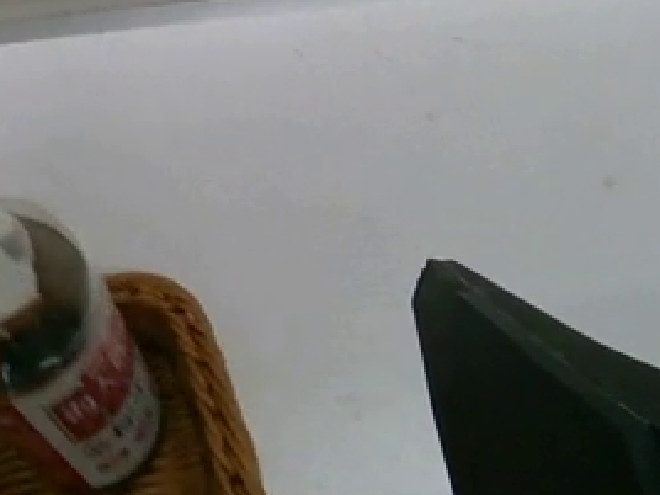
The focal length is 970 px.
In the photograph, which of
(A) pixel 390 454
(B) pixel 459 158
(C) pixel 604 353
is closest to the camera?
(C) pixel 604 353

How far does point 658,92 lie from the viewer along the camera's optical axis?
554mm

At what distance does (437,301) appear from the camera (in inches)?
5.61

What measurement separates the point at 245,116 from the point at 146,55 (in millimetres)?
74

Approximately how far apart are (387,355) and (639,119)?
7.65 inches

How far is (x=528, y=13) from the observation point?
0.578 meters

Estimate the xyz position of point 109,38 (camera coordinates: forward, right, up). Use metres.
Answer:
(0.563, -0.131, 0.125)

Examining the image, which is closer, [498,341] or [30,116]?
[498,341]

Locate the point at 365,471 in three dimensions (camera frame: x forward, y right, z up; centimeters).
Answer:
(45.2, 1.4, -10.0)

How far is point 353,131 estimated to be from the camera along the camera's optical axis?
1.761 ft

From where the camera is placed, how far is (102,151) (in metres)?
0.526

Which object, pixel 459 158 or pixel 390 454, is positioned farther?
pixel 459 158

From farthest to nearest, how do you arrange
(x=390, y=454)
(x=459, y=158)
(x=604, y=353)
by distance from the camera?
(x=459, y=158)
(x=390, y=454)
(x=604, y=353)

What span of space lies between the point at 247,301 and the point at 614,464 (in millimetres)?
404

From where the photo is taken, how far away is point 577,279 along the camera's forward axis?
0.500 meters

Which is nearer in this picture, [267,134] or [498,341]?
[498,341]

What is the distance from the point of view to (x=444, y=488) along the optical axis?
1.476 feet

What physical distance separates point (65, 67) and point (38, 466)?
0.876ft

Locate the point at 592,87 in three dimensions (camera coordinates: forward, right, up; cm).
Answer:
(55.4, 14.2, 8.9)

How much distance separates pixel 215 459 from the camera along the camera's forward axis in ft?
1.282

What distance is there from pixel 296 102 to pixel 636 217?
185mm

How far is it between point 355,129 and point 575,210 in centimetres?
12.0

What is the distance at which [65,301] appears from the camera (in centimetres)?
29.1
